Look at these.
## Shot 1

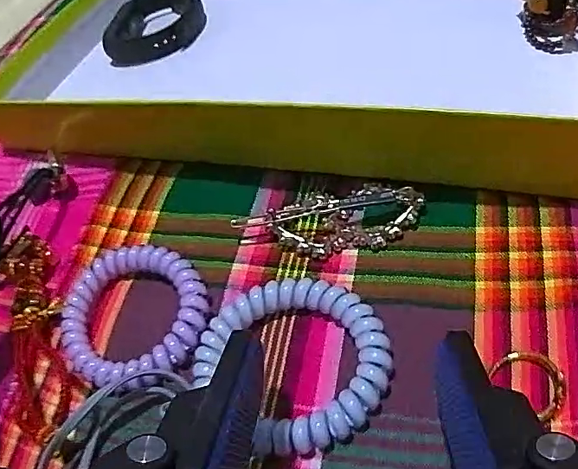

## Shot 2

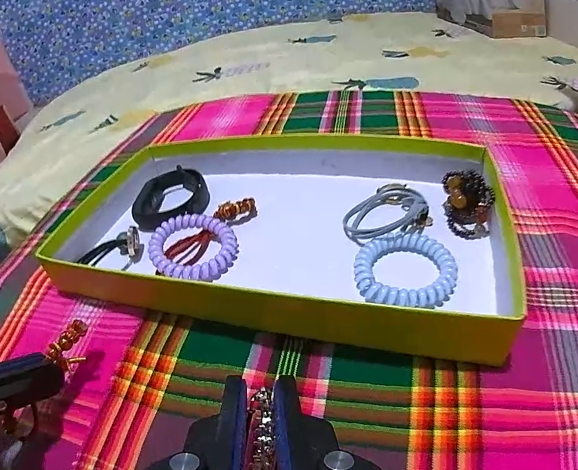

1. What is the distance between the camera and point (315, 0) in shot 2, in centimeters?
128 cm
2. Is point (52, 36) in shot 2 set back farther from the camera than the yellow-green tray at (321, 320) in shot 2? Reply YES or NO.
YES
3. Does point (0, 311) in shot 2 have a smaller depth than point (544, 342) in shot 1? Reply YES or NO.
NO
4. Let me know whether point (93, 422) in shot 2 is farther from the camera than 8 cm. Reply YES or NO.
YES
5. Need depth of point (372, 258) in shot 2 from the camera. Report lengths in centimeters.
20 cm
